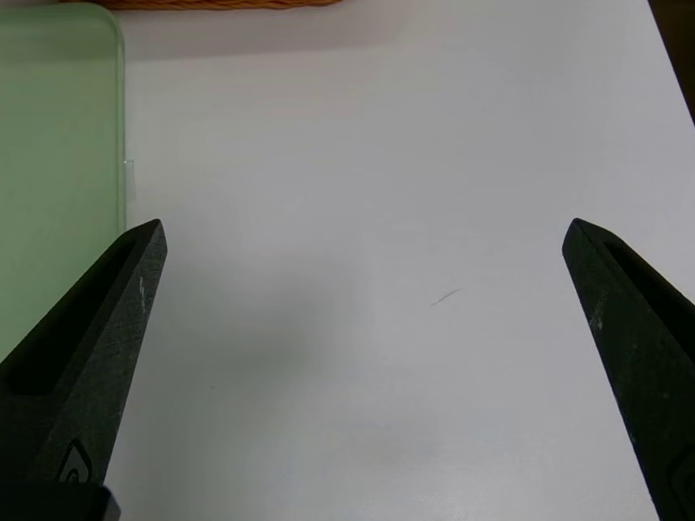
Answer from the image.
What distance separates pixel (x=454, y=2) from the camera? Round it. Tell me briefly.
The distance between the lens and pixel (x=454, y=2) is 0.41m.
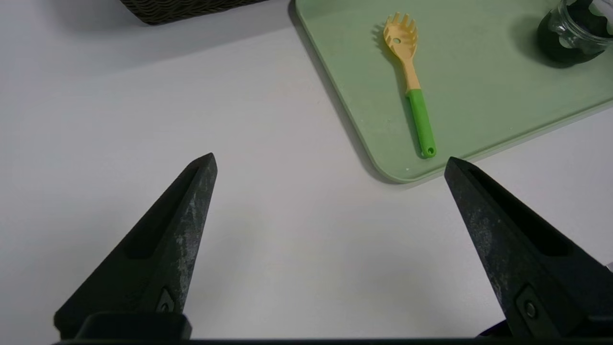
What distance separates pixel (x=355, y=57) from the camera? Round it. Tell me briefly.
The distance between the lens and pixel (x=355, y=57) is 0.35m.
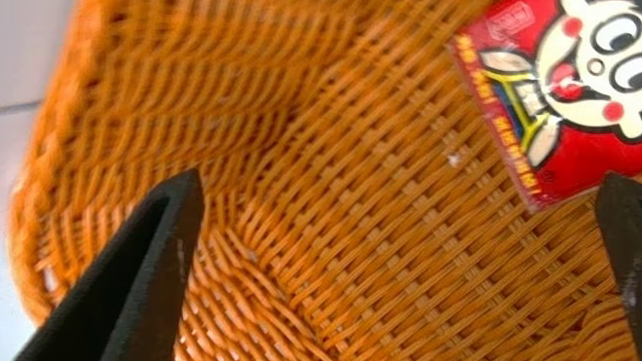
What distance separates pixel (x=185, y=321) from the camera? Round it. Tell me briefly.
The distance between the lens and pixel (x=185, y=321) is 0.25m.
